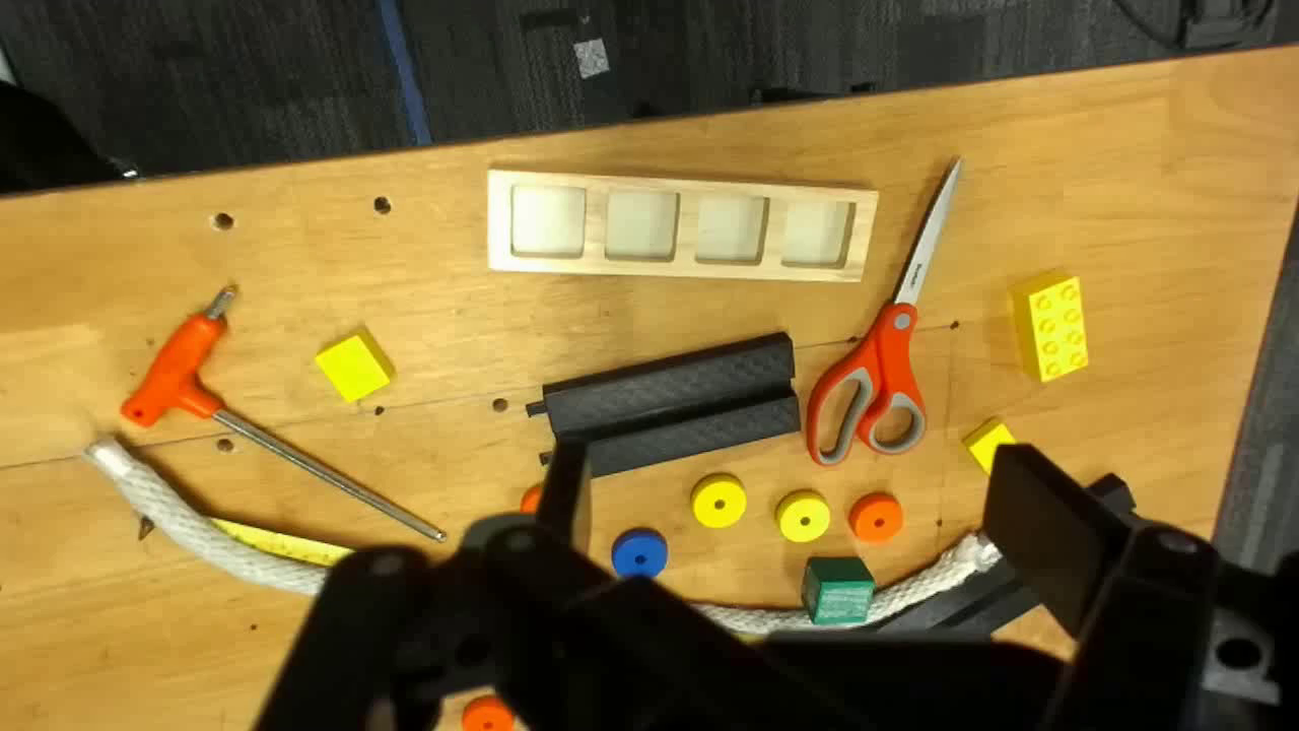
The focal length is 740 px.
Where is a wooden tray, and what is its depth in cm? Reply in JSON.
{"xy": [680, 270], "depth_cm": 41.7}
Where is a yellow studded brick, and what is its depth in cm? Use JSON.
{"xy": [1055, 326], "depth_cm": 46.3}
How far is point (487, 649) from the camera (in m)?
0.12
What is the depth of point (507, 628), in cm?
11.4
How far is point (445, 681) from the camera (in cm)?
11.3
